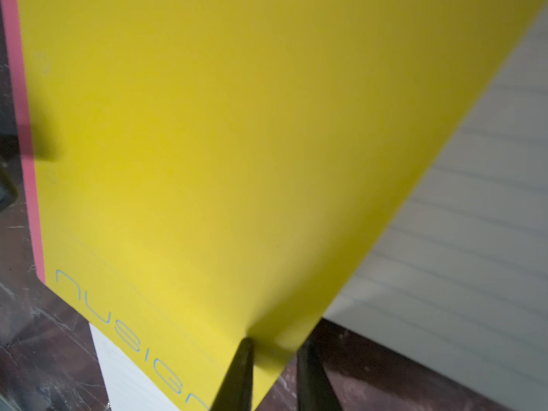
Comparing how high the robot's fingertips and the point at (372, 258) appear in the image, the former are lower.
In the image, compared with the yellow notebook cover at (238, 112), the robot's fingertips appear lower.
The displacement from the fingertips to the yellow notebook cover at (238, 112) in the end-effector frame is 9 mm to the left, 77 mm up and 7 mm forward.
